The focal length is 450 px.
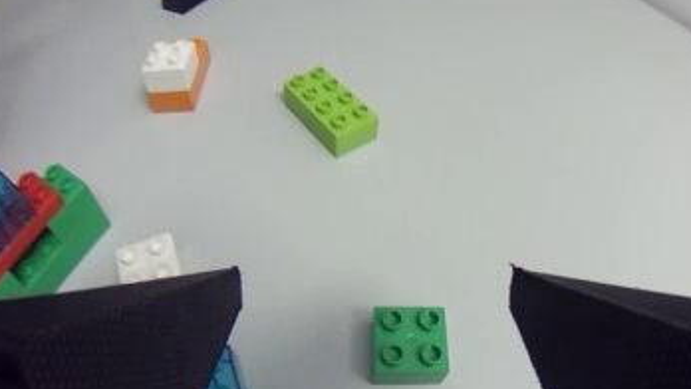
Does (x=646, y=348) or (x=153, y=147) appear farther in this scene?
(x=153, y=147)

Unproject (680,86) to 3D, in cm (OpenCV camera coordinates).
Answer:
(32.2, -10.0, 34.0)

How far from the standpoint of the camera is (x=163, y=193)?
25.5 cm

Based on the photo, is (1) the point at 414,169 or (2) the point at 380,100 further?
(2) the point at 380,100

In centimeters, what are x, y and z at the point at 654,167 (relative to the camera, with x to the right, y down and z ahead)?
(22.2, -1.6, 27.2)

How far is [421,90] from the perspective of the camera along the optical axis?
1.039 ft

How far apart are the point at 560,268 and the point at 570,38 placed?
0.868 ft

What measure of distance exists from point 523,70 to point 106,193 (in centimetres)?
32.1

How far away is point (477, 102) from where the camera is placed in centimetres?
31.0

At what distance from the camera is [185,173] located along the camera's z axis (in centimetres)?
26.4

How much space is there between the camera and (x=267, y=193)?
256 millimetres

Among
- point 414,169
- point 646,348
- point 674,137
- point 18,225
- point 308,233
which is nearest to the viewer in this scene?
point 646,348

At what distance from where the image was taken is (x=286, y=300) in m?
0.21

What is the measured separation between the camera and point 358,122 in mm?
267

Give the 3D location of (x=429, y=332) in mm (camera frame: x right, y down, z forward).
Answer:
(35, 60, 186)

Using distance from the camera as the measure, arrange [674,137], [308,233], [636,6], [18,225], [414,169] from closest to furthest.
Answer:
[18,225] < [308,233] < [414,169] < [674,137] < [636,6]

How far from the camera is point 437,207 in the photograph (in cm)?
25.1

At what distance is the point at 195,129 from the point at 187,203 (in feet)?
0.20

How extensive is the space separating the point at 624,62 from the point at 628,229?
20.9 centimetres

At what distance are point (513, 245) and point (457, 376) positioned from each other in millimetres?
82

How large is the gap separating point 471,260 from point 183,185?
0.17m

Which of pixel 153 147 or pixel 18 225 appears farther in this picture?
pixel 153 147

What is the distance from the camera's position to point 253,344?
200 mm
